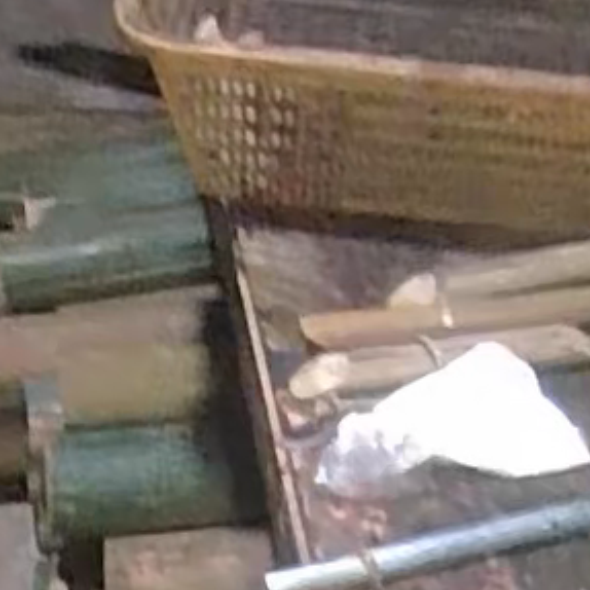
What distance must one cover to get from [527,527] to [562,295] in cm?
15.3

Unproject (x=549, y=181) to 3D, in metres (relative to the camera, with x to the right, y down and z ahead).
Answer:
(0.132, -0.059, 0.640)

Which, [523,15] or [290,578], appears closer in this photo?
[290,578]

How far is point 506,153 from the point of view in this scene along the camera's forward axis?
2.052 ft

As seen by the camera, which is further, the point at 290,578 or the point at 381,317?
the point at 381,317

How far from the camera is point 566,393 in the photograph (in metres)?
0.58

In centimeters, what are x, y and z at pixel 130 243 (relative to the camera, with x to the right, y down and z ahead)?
(-19.7, -6.1, 152.4)

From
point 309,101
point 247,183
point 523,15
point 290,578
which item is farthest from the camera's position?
point 523,15

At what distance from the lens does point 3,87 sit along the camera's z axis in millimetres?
1618

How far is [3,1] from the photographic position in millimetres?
1544

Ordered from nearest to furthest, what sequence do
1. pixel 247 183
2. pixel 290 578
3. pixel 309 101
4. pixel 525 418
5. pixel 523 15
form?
pixel 290 578 → pixel 525 418 → pixel 309 101 → pixel 247 183 → pixel 523 15

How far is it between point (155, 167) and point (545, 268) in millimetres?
896

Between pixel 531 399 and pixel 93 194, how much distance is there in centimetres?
104.9

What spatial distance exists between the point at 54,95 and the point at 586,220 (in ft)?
3.28

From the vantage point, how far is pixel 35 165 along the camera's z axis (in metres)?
1.55

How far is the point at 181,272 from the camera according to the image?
1.43 metres

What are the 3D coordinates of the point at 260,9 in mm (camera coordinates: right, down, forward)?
(-22, -185, 830)

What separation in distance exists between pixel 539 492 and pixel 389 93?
20.3cm

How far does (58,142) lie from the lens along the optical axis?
5.006 ft

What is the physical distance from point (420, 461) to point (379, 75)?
0.18 m

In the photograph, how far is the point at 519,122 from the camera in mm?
607

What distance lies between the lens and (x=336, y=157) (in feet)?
2.12

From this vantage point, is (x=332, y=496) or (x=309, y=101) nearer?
(x=332, y=496)
